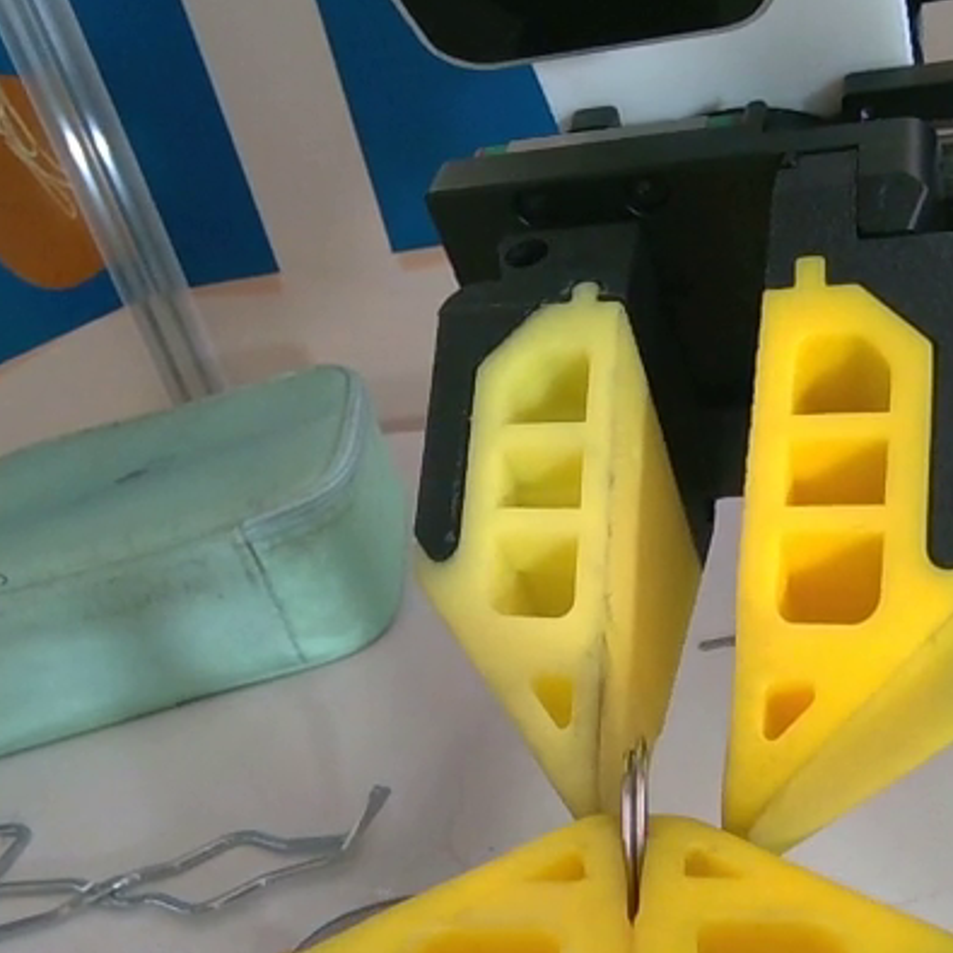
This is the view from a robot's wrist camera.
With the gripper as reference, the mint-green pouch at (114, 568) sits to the left.
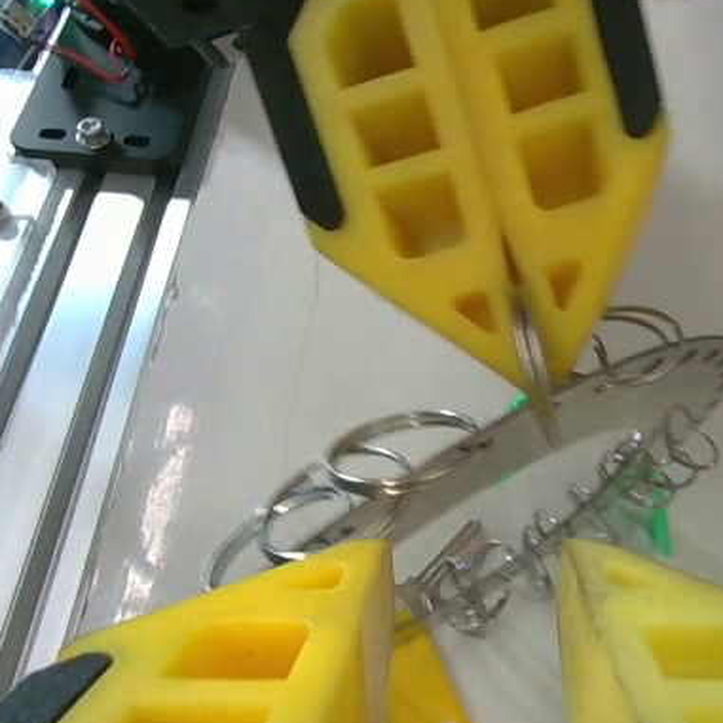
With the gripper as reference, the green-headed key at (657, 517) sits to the right.
